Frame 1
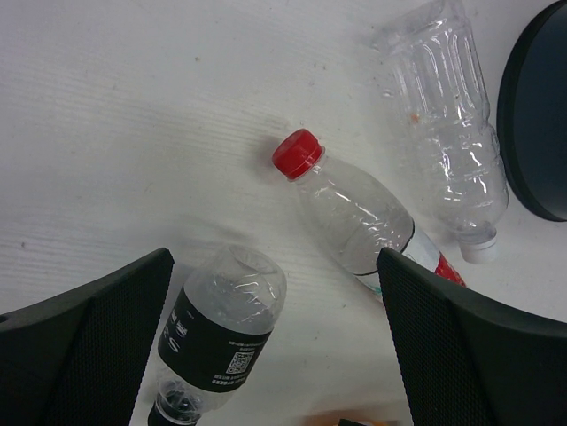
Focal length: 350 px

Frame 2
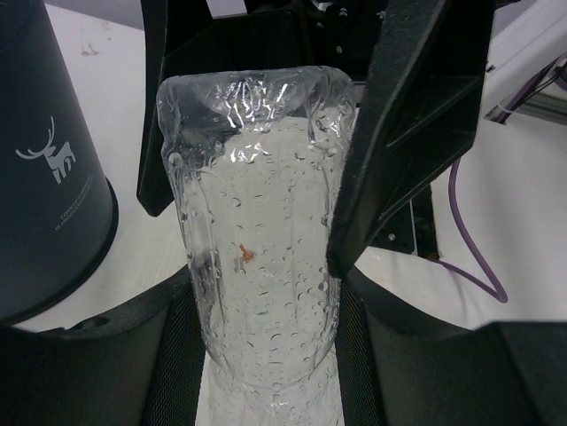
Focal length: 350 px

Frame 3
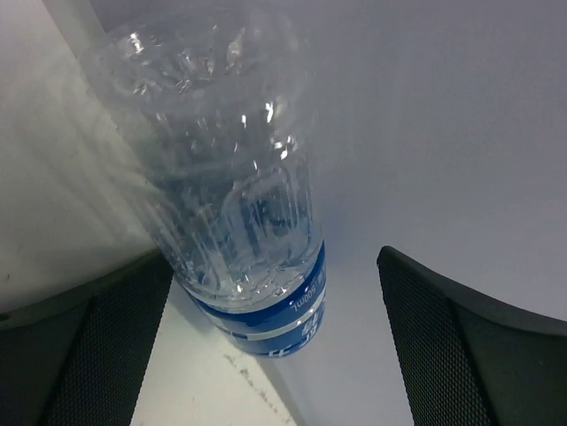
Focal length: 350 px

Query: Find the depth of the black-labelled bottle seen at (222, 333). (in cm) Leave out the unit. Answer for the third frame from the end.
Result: 19.6
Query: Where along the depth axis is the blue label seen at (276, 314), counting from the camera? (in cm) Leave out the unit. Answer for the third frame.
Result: 14.0
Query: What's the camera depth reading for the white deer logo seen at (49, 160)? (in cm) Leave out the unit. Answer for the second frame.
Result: 24.3
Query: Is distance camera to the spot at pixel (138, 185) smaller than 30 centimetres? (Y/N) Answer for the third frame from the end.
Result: Y
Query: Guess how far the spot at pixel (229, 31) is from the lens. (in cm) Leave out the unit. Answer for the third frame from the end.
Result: 23.4
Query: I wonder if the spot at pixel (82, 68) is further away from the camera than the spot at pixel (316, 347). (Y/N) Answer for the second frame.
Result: Y
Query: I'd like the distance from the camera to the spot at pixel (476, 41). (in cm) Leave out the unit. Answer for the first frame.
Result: 31.3
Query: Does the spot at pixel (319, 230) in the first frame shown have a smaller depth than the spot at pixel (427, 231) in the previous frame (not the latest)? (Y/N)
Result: Y
